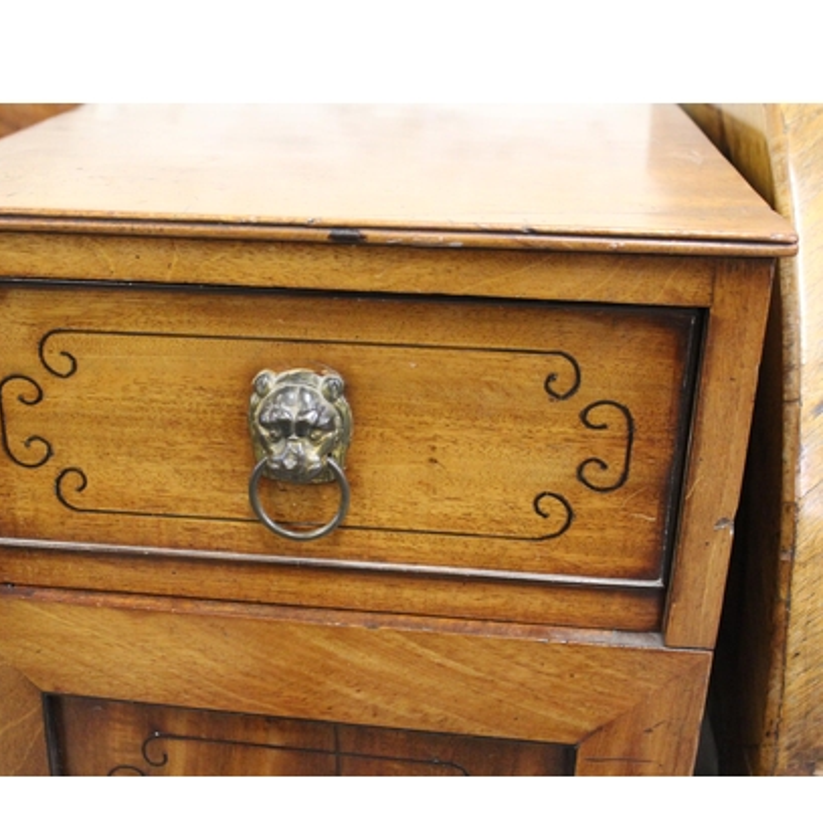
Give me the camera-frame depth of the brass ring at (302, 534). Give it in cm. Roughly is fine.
72 cm

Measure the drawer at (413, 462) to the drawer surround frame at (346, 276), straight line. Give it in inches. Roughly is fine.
4 in

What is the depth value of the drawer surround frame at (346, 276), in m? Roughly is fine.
0.68 m

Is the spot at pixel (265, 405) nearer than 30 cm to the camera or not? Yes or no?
no

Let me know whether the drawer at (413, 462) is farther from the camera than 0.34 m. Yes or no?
yes

